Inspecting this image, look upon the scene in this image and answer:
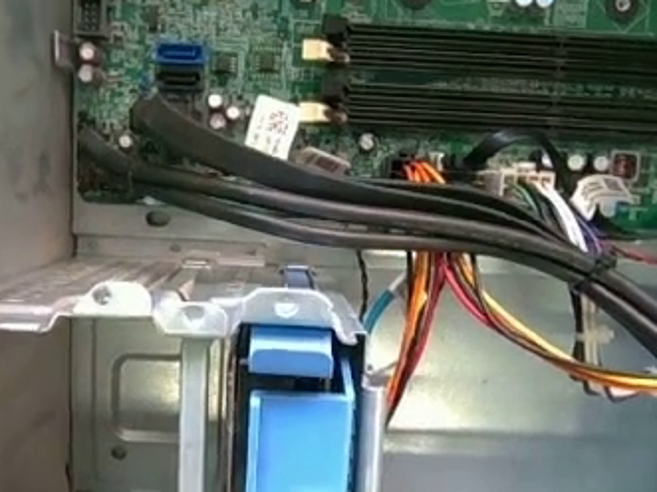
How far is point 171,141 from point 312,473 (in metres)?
0.112

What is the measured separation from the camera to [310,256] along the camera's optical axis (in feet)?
0.986

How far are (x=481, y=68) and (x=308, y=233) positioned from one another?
108 millimetres

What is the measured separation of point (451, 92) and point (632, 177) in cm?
7.4

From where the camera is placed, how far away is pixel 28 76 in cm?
23.9

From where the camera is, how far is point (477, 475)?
325mm

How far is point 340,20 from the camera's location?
271 mm

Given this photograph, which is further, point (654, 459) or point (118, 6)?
point (654, 459)

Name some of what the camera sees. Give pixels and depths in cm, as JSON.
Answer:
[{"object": "disk", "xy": [298, 437], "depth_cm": 15.8}]

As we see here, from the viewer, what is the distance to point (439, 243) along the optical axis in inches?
9.15

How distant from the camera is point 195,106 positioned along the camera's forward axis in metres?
0.286

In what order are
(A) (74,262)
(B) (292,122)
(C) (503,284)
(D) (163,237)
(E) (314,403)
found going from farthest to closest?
(C) (503,284), (D) (163,237), (A) (74,262), (B) (292,122), (E) (314,403)

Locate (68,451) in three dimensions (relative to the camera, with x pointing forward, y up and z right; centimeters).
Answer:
(29.6, -8.0, -10.2)

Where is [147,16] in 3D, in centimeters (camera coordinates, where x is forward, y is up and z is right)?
(28.3, 8.1, -6.4)

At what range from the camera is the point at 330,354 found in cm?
15.2

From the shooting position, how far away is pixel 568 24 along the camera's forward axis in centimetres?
29.6

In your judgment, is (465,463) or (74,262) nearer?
(74,262)
